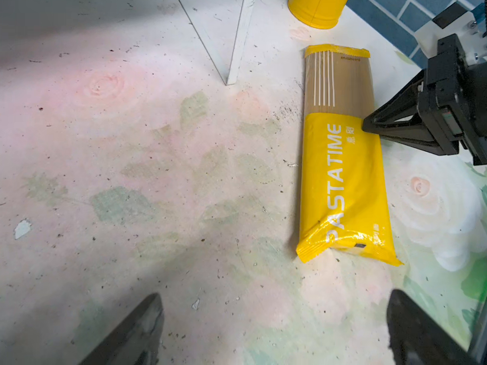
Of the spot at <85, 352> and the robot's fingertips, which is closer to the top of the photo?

the robot's fingertips

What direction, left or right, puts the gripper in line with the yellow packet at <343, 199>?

right

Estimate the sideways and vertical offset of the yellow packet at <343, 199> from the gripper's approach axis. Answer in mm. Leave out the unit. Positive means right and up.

[66, -61]

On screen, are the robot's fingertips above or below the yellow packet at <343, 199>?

below

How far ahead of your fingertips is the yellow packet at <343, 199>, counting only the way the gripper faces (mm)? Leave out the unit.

136

